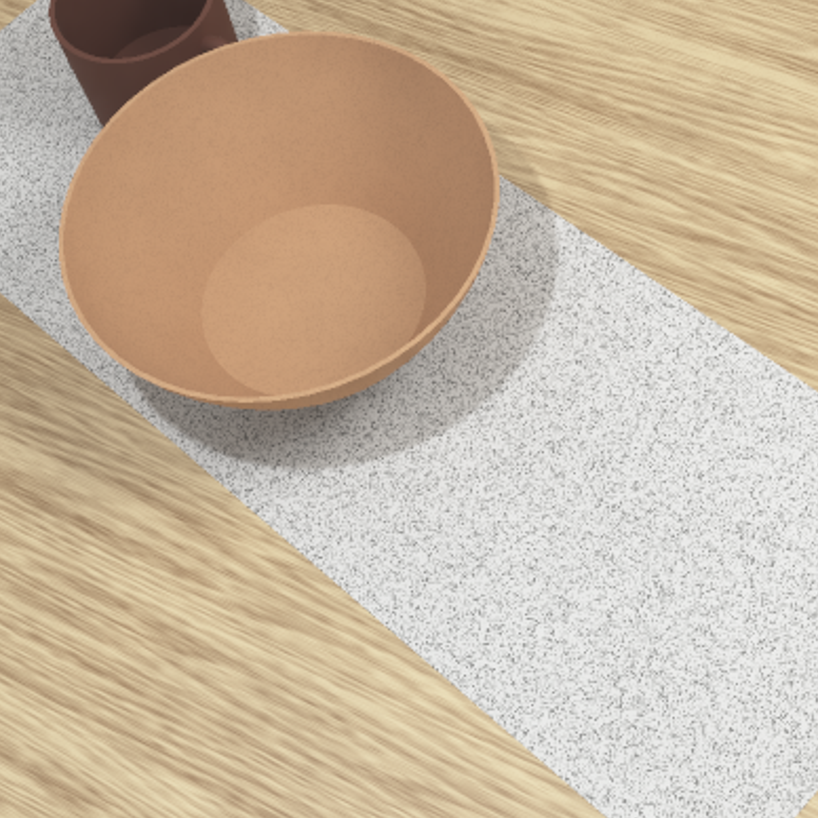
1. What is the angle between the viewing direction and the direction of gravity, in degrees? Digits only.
30
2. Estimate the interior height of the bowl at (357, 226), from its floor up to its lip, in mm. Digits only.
88
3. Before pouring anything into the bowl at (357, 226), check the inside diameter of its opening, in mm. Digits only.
218
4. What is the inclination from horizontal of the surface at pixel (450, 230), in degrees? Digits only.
58
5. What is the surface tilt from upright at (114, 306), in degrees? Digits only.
28
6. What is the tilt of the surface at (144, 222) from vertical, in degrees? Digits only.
30
